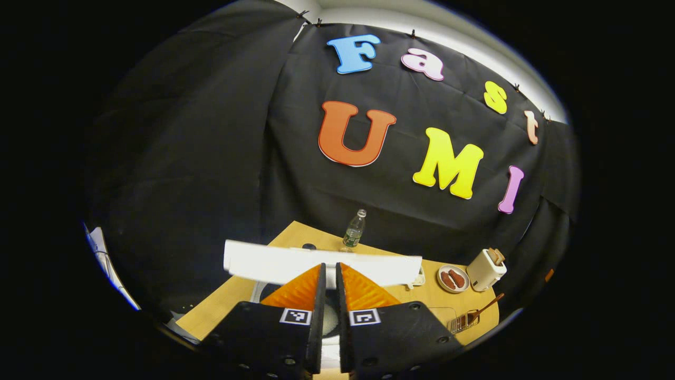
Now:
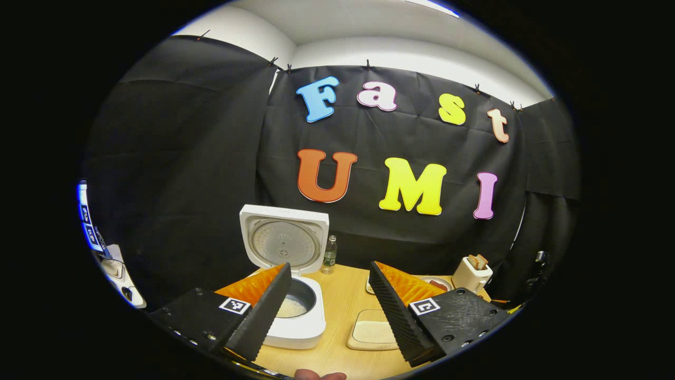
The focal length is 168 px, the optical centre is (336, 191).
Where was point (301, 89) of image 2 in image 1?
[333, 41]
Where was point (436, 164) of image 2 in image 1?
[475, 146]
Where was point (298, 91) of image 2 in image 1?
[330, 42]
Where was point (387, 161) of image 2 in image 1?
[428, 131]
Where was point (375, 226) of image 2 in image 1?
[404, 201]
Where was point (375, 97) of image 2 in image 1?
[421, 63]
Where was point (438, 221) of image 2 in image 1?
[466, 206]
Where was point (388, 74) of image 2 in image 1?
[435, 48]
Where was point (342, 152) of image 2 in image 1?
[379, 110]
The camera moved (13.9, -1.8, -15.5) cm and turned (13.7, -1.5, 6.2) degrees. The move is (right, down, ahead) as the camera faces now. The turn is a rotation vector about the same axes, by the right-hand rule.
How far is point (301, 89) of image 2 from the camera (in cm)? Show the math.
In image 1: (333, 41)
Lens distortion: too large to triangulate
Depth ≈ 90.8 cm
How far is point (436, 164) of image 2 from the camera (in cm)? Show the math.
In image 1: (475, 146)
Lens distortion: too large to triangulate
Depth ≈ 76.0 cm
